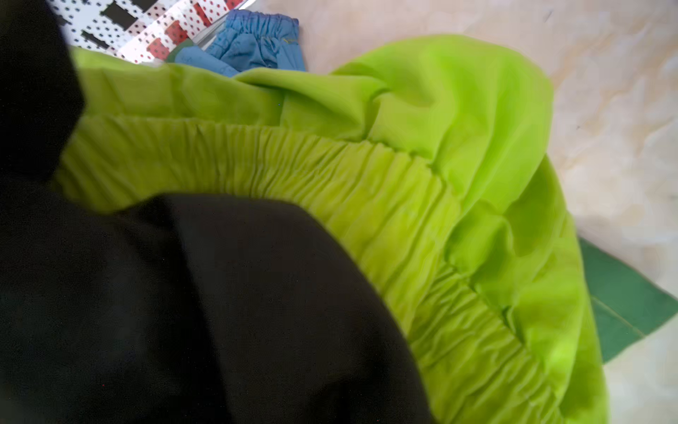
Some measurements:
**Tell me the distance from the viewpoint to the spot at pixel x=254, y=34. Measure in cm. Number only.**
21.5

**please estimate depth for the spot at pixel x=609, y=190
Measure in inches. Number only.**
5.5

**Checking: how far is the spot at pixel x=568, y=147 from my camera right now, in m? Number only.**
0.148

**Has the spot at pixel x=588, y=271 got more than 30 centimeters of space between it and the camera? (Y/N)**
N

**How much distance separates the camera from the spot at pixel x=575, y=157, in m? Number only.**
0.147

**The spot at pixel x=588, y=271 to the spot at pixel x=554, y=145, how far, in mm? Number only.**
73

